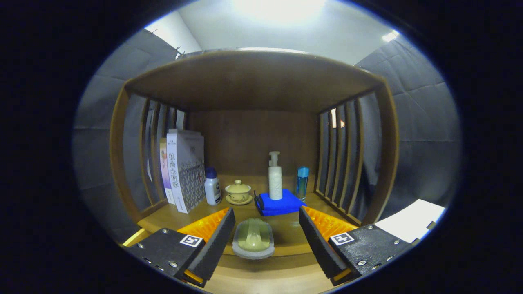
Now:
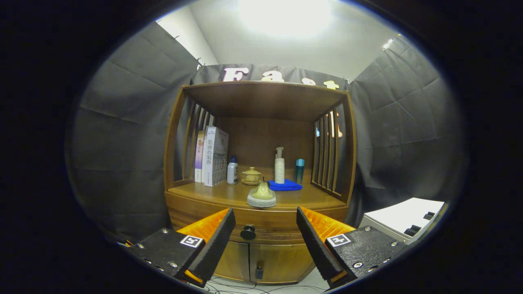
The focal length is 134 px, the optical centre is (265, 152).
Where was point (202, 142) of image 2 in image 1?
[166, 154]
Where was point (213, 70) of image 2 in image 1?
[190, 55]
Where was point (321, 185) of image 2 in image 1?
[330, 200]
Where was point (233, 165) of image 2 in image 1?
[212, 181]
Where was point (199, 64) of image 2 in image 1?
[178, 53]
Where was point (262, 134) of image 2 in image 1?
[250, 133]
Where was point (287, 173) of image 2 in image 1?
[285, 185]
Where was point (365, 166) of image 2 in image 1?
[369, 163]
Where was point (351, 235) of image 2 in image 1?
on the gripper
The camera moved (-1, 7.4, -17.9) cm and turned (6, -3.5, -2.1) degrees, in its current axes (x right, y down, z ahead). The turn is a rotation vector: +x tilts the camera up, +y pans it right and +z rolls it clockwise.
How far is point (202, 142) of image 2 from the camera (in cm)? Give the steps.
In image 1: (166, 154)
Lens distortion: too large to triangulate
Estimated depth ≈ 50.1 cm
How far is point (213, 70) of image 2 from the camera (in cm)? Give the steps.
In image 1: (190, 55)
Lens distortion: too large to triangulate
Estimated depth ≈ 115.6 cm
